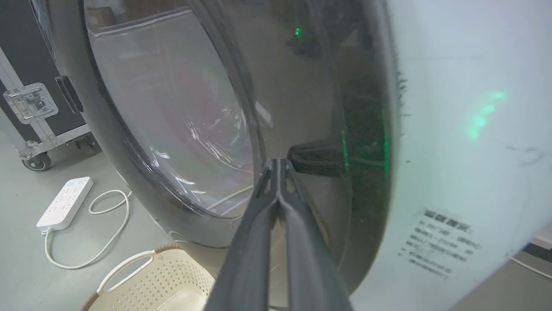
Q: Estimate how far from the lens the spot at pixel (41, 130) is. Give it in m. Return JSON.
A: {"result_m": 0.794}
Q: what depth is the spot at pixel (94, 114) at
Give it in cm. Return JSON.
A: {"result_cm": 33.9}
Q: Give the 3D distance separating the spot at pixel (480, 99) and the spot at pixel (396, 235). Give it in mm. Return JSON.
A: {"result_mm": 87}
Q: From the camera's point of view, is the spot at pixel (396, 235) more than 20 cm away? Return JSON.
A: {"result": false}
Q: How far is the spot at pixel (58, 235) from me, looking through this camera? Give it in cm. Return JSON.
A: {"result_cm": 66.3}
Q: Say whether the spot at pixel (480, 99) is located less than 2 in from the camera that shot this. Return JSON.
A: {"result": false}
